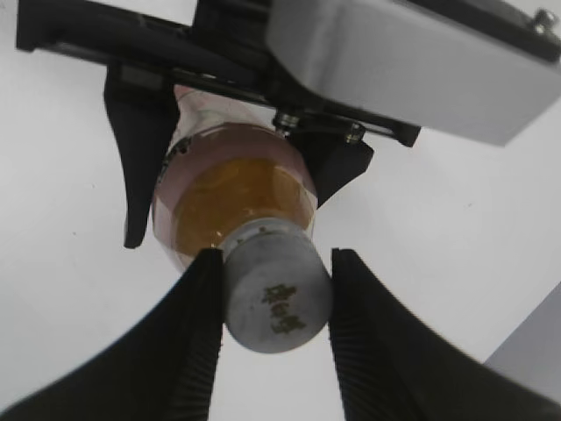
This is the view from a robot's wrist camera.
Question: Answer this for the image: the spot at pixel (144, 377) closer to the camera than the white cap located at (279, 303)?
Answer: Yes.

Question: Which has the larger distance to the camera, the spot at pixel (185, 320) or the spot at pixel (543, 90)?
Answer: The spot at pixel (543, 90).

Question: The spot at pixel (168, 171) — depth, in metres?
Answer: ~0.155 metres.

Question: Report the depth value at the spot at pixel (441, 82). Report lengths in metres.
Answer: ~0.095 metres.

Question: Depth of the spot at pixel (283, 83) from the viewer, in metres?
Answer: ~0.137 metres.

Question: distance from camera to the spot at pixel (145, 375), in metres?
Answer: ~0.066 metres.

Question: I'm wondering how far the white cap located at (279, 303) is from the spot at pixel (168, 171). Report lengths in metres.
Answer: ~0.071 metres.

